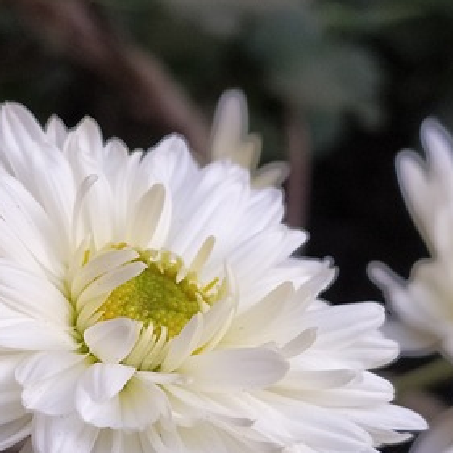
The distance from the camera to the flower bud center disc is 8 inches.
